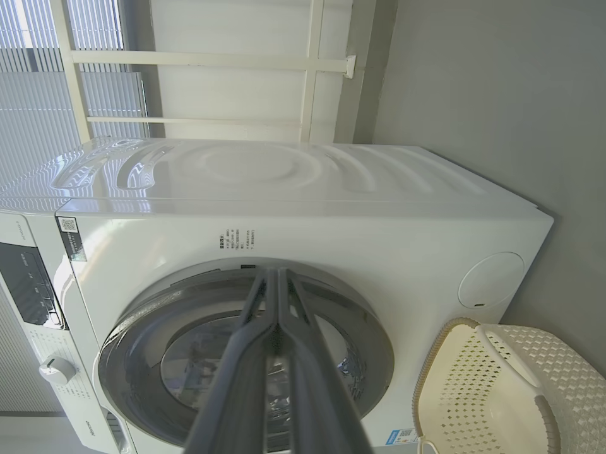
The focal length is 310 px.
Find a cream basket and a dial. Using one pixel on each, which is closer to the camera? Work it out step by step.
Cream basket: pixel (577, 385), depth ~ 31.2 cm
Dial: pixel (54, 371), depth ~ 48.5 cm
Comparison: 31.2 < 48.5
Answer: cream basket
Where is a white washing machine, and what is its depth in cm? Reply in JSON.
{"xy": [306, 239], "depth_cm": 41.0}
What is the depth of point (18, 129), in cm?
120.6
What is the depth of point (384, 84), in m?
1.013
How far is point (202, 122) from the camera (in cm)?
115.0
